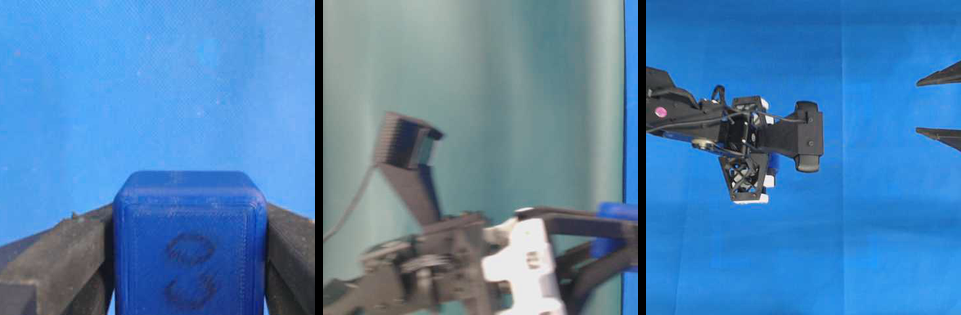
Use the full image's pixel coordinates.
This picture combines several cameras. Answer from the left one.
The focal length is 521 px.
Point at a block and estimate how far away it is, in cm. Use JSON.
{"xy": [189, 256], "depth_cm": 12.6}
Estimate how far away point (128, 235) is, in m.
0.126
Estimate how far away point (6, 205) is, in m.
0.262
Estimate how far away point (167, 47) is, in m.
0.243
